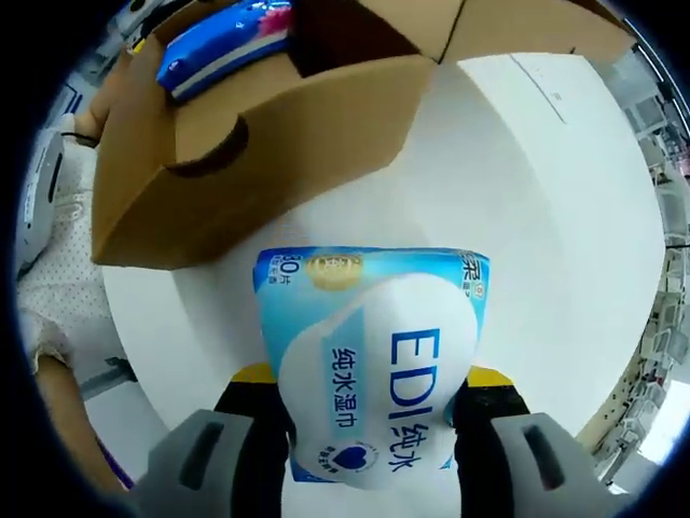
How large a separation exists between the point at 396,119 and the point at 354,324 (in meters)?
0.09

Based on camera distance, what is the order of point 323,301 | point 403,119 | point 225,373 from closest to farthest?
point 323,301 → point 403,119 → point 225,373

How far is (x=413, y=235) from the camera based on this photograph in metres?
0.15

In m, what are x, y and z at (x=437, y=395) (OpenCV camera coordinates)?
(0.027, 0.049, 0.071)

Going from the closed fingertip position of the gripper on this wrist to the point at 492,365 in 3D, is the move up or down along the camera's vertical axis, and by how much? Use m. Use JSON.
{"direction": "down", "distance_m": 0.028}

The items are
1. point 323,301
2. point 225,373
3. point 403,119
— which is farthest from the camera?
point 225,373

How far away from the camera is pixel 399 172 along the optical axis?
0.15m

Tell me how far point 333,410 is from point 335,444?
20 millimetres

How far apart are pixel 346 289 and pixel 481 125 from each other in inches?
7.76

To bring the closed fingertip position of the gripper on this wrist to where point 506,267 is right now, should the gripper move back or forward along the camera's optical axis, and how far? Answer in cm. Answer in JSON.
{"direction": "forward", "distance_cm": 2.7}

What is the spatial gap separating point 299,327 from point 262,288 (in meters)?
0.02

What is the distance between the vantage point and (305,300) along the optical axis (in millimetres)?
64

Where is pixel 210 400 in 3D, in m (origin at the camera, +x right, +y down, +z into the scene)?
(-0.129, 0.117, 0.135)

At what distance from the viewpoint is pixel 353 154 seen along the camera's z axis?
0.357ft

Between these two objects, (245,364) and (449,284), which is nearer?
(449,284)

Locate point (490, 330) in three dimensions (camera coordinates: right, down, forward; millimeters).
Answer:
(99, 52, 152)

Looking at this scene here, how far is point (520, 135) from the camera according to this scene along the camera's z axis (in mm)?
161

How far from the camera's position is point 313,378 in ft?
0.21

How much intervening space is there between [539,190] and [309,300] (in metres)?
0.22

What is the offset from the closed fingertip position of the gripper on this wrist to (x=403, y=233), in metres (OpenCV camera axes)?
(0.016, -0.075, 0.023)

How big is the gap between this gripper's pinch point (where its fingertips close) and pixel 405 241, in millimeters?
76

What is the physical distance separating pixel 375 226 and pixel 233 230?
9.1cm

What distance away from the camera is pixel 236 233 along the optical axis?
4.92 inches

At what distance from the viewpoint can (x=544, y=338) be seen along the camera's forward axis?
0.506 feet

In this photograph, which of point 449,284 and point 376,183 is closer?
point 449,284

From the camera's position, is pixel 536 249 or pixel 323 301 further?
pixel 536 249

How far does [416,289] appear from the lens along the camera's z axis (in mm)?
66
